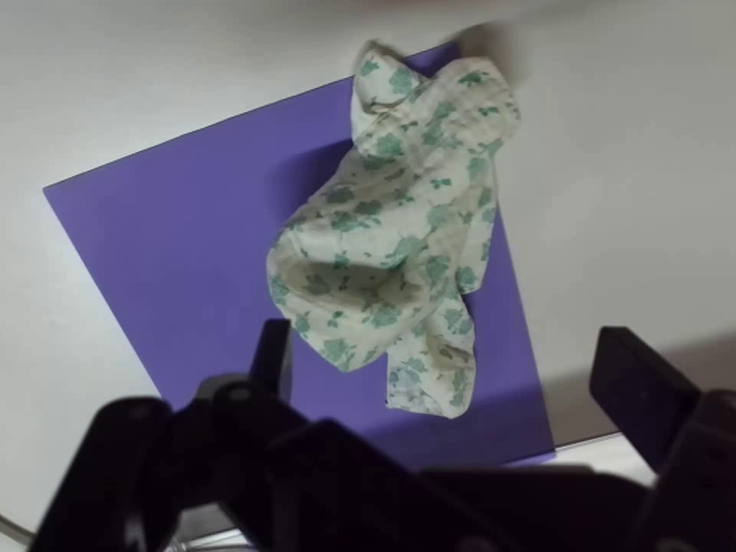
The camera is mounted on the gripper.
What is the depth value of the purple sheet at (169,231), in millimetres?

342

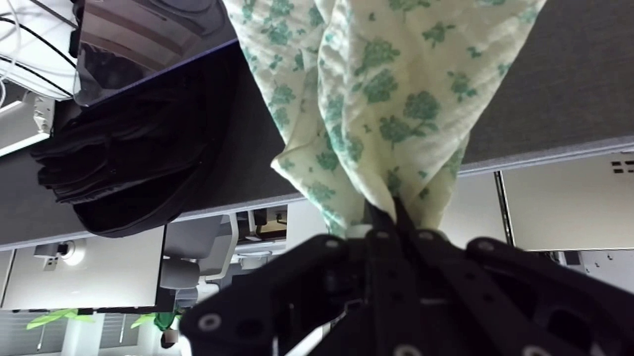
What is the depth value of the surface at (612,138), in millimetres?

421

